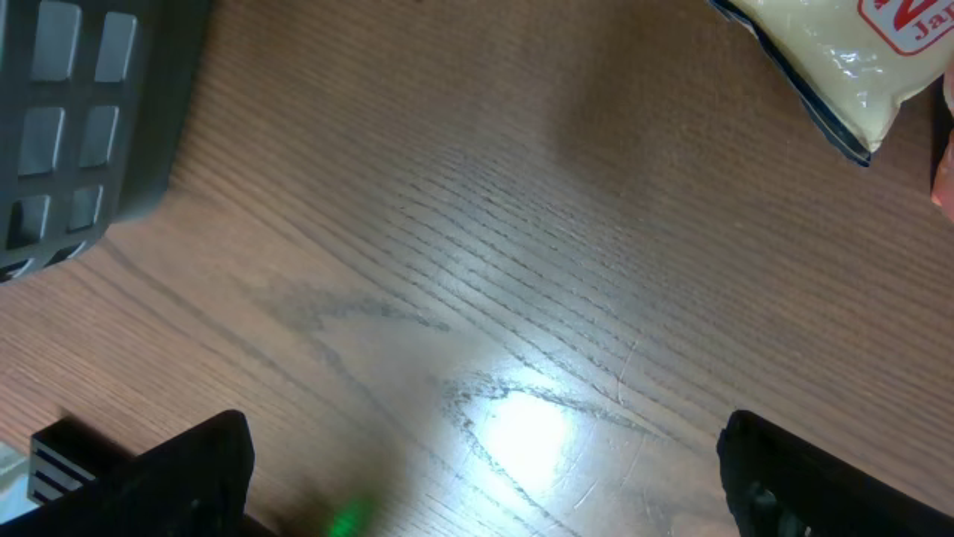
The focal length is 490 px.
Question: what depth is the packet at (859, 51) at
[A] 13.2 centimeters [B] 22.8 centimeters [C] 7.6 centimeters
Answer: [A]

Question: Tell me the sideways offset of the packet at (859, 51) relative to the end effector.
[A] right 10.5 centimeters [B] left 10.5 centimeters
Answer: [A]

